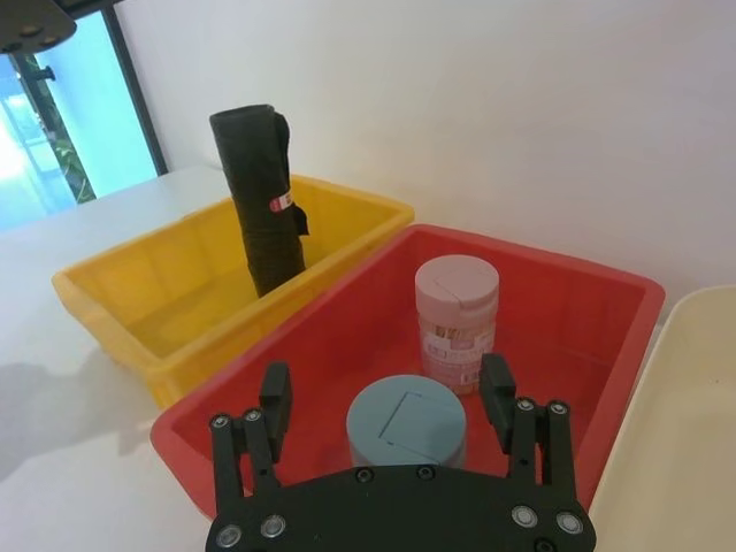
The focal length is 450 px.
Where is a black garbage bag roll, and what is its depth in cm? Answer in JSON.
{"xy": [259, 196], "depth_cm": 34.4}
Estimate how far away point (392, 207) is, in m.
0.39
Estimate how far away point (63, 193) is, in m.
2.30
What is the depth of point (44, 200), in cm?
226.6
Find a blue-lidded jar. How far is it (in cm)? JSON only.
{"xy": [405, 420], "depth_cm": 18.3}
